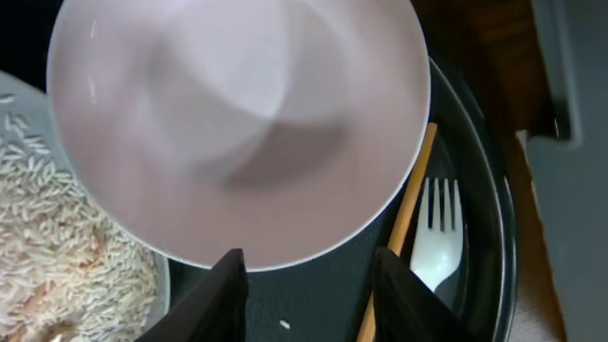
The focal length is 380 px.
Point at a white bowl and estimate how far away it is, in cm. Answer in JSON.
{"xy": [236, 100], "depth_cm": 16.3}
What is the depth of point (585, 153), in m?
0.156
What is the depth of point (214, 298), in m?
0.068
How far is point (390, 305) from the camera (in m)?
0.074
